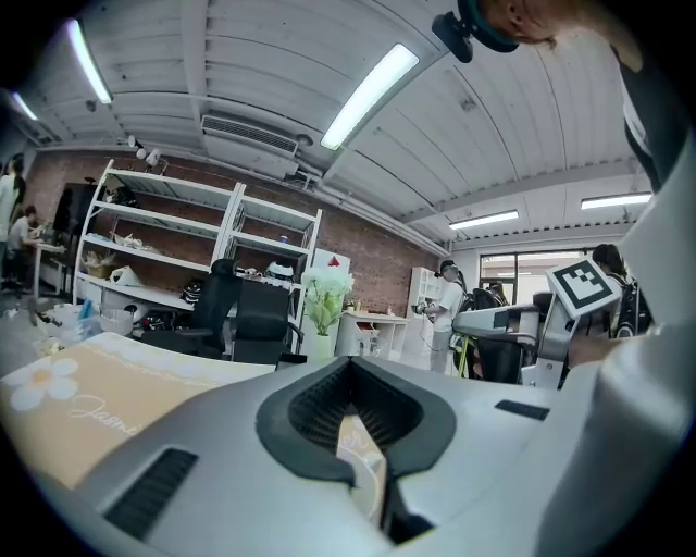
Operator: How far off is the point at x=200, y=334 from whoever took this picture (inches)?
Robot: Maybe 29.5 in.
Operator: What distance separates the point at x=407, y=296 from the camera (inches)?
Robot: The depth is 145.0 in.
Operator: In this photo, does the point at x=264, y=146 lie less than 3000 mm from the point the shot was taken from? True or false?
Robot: true
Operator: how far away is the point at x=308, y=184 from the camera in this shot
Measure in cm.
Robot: 228.4 cm.
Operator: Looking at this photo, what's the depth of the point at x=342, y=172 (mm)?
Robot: It's 2357 mm away.
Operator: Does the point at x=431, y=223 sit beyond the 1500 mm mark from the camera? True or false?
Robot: true
